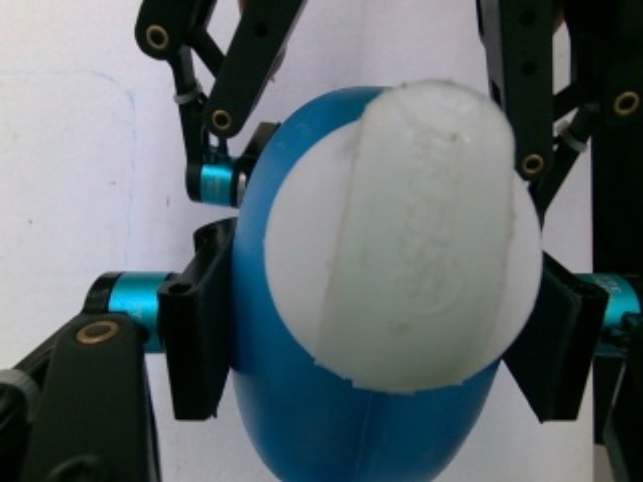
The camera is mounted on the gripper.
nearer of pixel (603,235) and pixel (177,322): pixel (177,322)
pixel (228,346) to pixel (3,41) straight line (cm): 32.6
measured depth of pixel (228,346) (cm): 9.2
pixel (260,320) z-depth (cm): 8.3
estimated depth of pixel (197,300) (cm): 7.6
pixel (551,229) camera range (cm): 27.8
